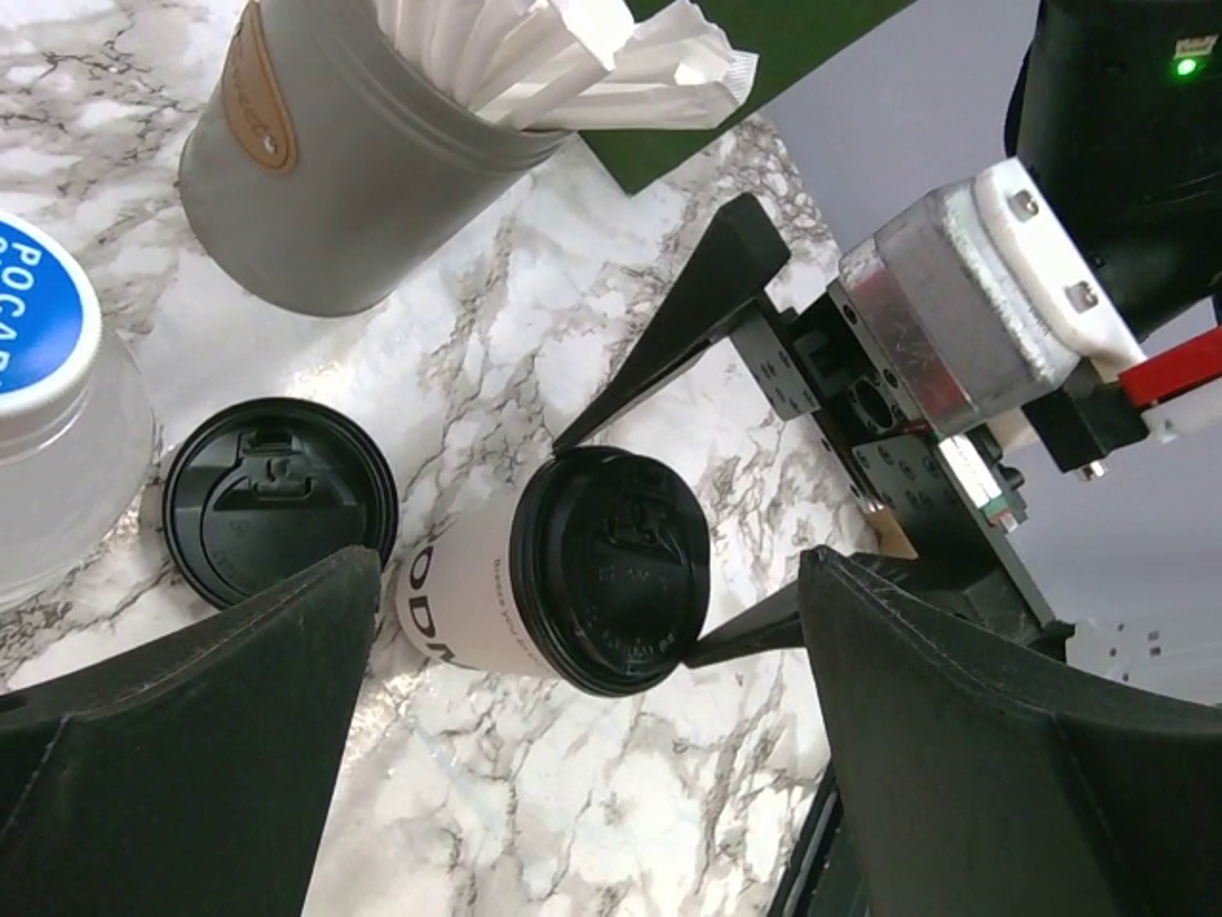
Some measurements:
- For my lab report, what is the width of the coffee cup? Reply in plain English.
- 4.4 inches wide.
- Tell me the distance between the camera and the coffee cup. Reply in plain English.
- Somewhere near 9.7 inches.
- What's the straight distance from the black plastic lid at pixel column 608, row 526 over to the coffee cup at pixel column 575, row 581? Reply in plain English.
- The distance is about 1.0 inches.
